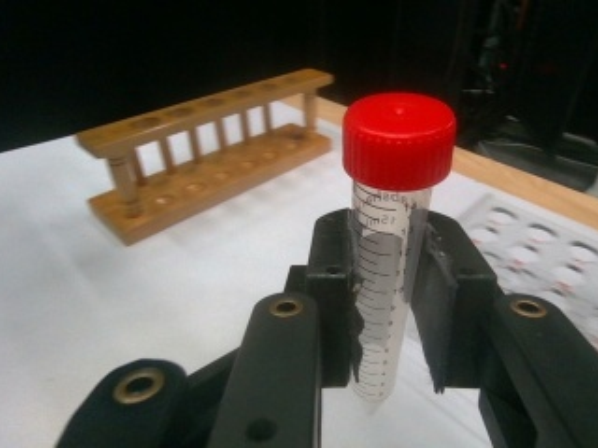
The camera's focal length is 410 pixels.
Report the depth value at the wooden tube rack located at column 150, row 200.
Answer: 34.7 centimetres
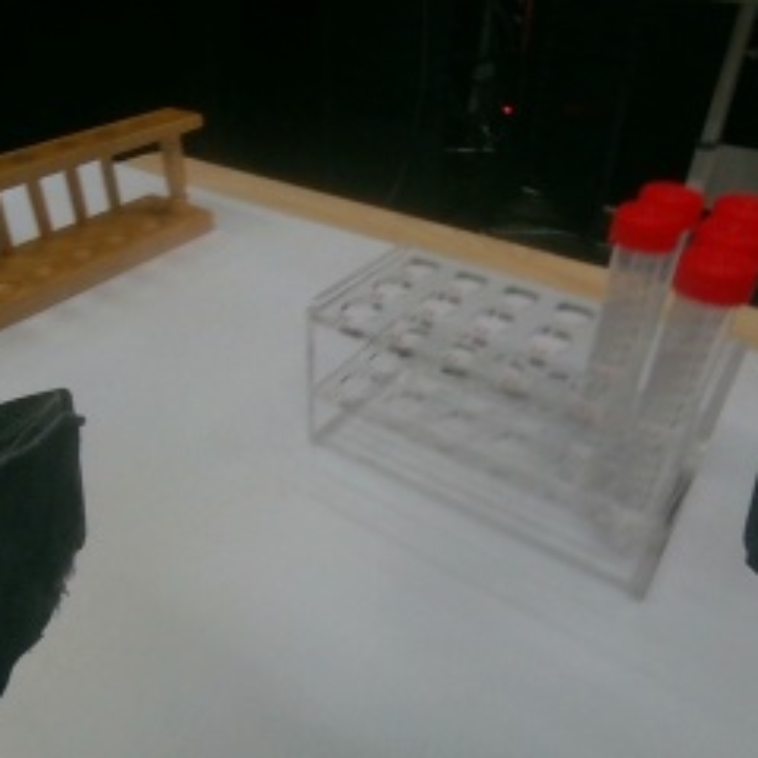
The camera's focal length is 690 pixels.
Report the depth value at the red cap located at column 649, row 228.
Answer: 21.6 centimetres
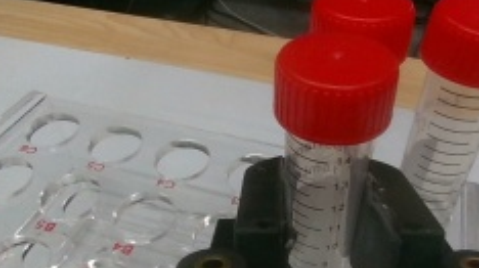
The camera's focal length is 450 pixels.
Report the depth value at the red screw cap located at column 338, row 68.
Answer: 5.9 centimetres
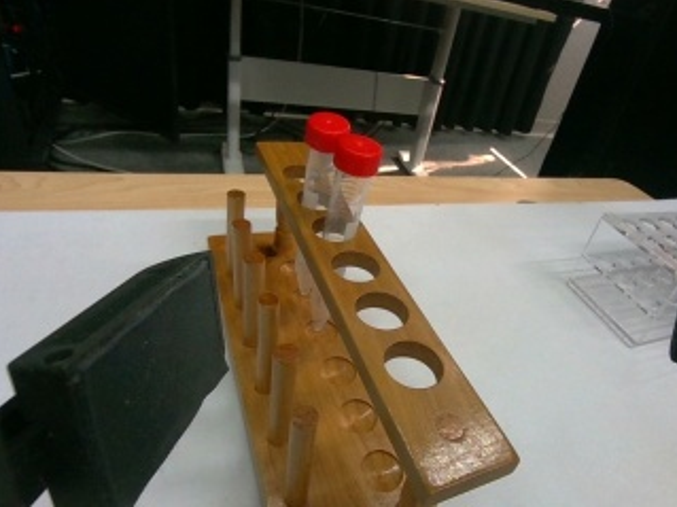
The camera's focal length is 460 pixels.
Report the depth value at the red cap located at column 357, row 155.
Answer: 20.1 centimetres
